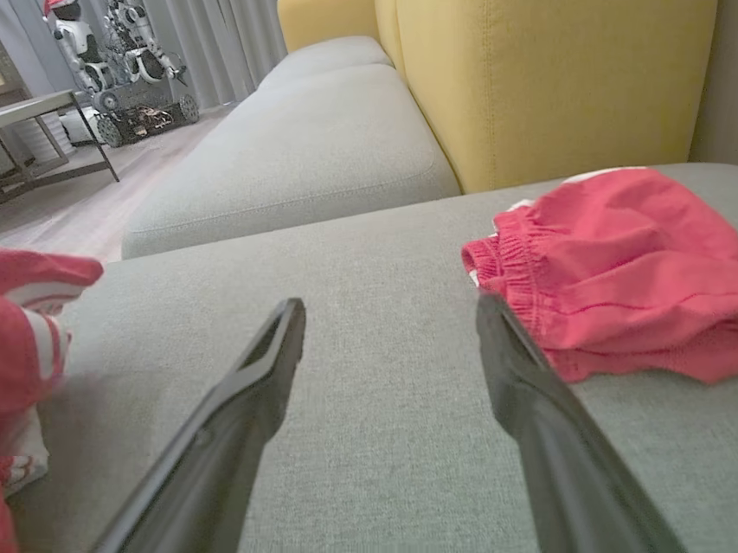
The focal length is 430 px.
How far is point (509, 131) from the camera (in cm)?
56.8
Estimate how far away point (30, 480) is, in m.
0.234
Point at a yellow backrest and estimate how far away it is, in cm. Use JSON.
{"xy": [547, 23], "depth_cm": 48.9}
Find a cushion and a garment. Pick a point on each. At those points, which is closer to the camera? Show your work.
Cushion: pixel (320, 153), depth ≈ 72.4 cm
Garment: pixel (612, 261), depth ≈ 23.5 cm
Depths: 23.5 < 72.4
Closer to the camera: garment
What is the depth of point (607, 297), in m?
0.217
